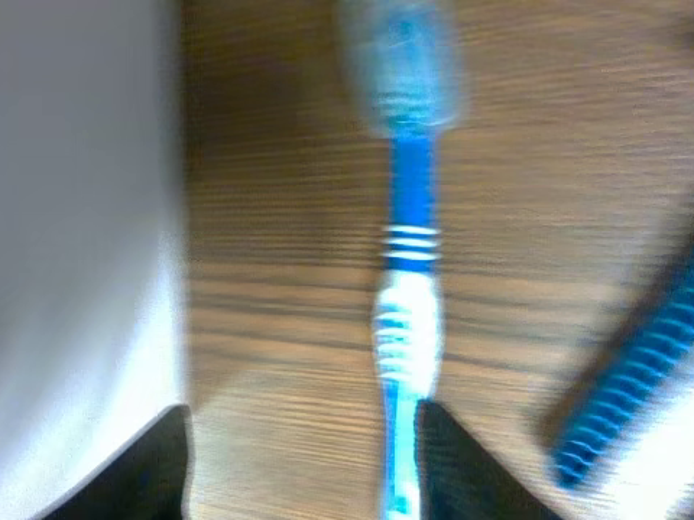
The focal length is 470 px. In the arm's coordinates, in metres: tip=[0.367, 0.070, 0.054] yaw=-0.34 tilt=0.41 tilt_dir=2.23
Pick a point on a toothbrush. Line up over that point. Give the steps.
Toothbrush: at (408, 291)
Where the gripper would land: (361, 326)
Offset right in the image ~ 0.015 m
Offset up in the image ~ 0.015 m
Image right, in the arm's axes = (cos(yaw), sin(yaw)) = (cos(-0.34), sin(-0.34)) = (0.943, -0.333)
Image up, in the arm's axes = (-sin(yaw), cos(yaw)) = (0.333, 0.943)
Move = offset right * image right + offset up * image up = 0.015 * (0.943, -0.333) + 0.015 * (0.333, 0.943) = (0.019, 0.009) m
New position = tip + move = (0.367, 0.070) + (0.019, 0.009) = (0.386, 0.079) m
Length of the move = sqrt(0.019**2 + 0.009**2) = 0.021 m
Lined up already (within 0.02 m)? 0.021 >= 0.02, so no
